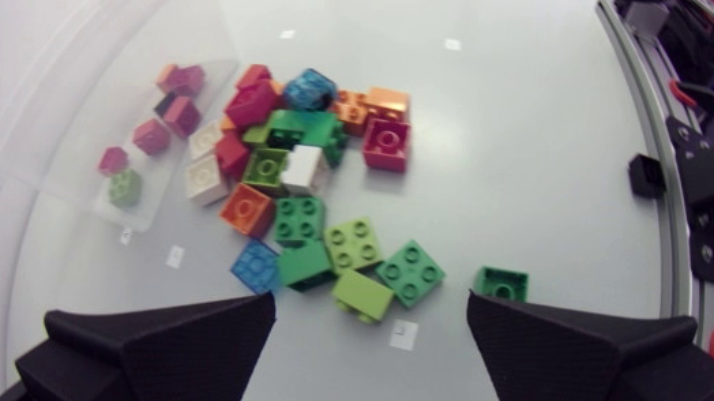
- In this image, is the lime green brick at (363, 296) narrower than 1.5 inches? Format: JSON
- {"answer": true}
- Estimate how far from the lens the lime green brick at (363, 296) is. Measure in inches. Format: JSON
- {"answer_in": 6.8}
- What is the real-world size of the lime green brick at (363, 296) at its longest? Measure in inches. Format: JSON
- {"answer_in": 1.3}
